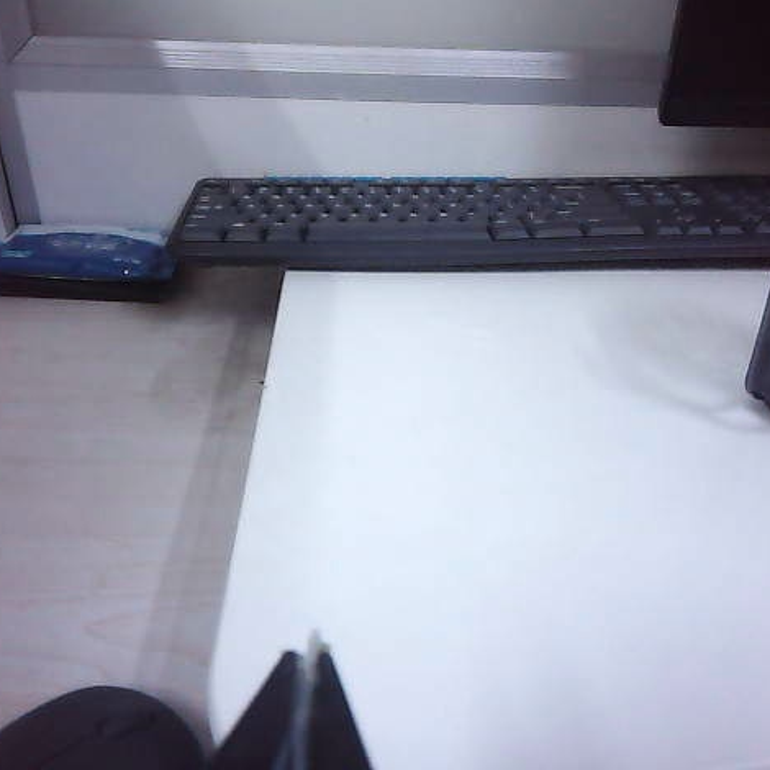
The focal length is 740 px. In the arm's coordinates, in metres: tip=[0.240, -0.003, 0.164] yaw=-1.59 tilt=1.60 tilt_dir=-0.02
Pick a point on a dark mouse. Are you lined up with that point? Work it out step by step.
Dark mouse: pixel (92, 729)
Spot straight below the gripper: below the picture
Offset right in the picture ~ -0.072 m
Offset up in the picture ~ 0.081 m
Picture right, in the arm's axes = (cos(yaw), sin(yaw)) = (cos(-1.59), sin(-1.59)) = (-0.019, -1.000)
Picture up, in the arm's axes = (-sin(yaw), cos(yaw)) = (1.000, -0.019)
Move = offset right * picture right + offset up * picture up = -0.072 * (-0.019, -1.000) + 0.081 * (1.000, -0.019) = (0.082, 0.070) m
Goal = tip + move = (0.240, -0.003) + (0.082, 0.070) = (0.322, 0.067) m
Distance to move = sqrt(0.082**2 + 0.070**2) = 0.108 m
Lined up (within 0.02 m)? 0.108 >= 0.02, so no
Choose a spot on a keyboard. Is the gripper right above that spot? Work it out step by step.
Keyboard: pixel (500, 218)
Spot straight below the gripper: below the picture
Offset right in the picture ~ 0.083 m
Offset up in the picture ~ 0.401 m
Picture right, in the arm's axes = (cos(yaw), sin(yaw)) = (cos(-1.59), sin(-1.59)) = (-0.019, -1.000)
Picture up, in the arm's axes = (-sin(yaw), cos(yaw)) = (1.000, -0.019)
Move = offset right * picture right + offset up * picture up = 0.083 * (-0.019, -1.000) + 0.401 * (1.000, -0.019) = (0.399, -0.091) m
Goal = tip + move = (0.240, -0.003) + (0.399, -0.091) = (0.639, -0.094) m
Distance to move = sqrt(0.399**2 + (-0.091)**2) = 0.409 m
Lined up (within 0.02 m)? 0.409 >= 0.02, so no
